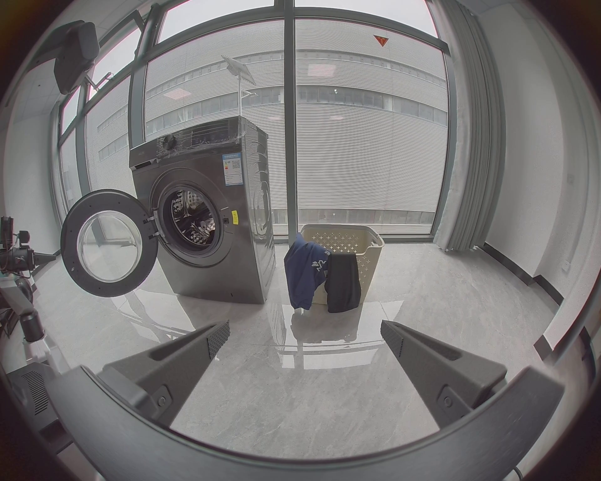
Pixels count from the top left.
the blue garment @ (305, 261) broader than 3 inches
yes
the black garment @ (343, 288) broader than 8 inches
no
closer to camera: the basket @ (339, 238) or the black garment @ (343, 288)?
black garment
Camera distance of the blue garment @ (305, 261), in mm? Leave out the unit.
633
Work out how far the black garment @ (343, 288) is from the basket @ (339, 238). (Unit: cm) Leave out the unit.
30.9
